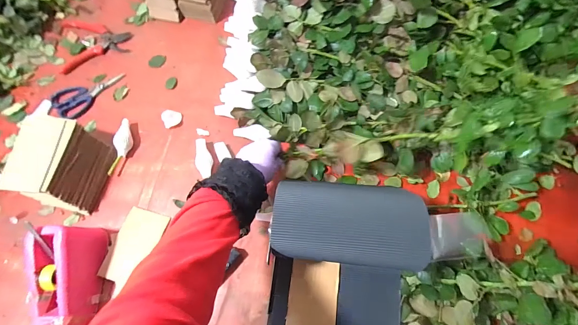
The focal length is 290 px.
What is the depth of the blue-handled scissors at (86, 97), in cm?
65.4
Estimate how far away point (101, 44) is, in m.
0.690
